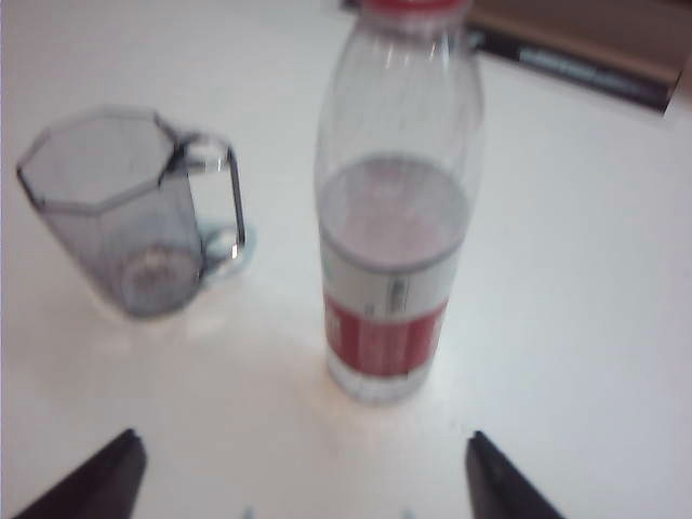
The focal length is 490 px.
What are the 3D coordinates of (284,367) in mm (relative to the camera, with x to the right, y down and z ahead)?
(-41, 66, 297)

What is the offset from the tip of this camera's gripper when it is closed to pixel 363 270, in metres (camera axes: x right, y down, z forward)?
(0.013, -0.032, 0.091)

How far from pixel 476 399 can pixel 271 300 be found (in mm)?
143

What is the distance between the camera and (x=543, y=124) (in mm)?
446

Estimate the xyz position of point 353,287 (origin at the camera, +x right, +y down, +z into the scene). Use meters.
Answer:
(0.000, 0.012, 0.199)

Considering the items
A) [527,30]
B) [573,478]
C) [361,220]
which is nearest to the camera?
[361,220]

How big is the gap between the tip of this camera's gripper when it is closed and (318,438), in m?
0.186

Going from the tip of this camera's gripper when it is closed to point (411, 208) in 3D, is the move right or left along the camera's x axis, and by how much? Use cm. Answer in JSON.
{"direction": "right", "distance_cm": 2.9}

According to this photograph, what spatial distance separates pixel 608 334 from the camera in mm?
312

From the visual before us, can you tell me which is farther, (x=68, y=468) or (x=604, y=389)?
(x=604, y=389)

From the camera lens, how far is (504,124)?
44.6cm

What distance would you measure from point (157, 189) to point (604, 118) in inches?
15.67

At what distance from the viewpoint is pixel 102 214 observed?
23.7 centimetres

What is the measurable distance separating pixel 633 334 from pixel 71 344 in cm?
35.2

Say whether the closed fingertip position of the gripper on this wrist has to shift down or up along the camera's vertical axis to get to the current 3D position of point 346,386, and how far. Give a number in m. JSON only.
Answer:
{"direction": "down", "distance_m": 0.036}

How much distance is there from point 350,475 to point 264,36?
466 millimetres

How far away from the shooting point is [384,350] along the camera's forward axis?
0.231 metres

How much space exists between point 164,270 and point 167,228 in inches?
1.33

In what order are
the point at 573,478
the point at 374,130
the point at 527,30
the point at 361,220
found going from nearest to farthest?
the point at 374,130 < the point at 361,220 < the point at 573,478 < the point at 527,30

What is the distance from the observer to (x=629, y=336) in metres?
0.311

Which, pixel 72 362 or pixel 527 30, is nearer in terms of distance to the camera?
pixel 72 362

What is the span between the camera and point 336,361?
0.264 metres

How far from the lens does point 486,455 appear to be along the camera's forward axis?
91 millimetres

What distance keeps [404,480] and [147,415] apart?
5.80 inches

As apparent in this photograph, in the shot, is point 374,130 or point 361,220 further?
point 361,220

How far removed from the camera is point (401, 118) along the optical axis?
146mm

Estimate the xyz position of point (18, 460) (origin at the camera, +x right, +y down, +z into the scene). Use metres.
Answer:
(-0.180, 0.109, 0.264)
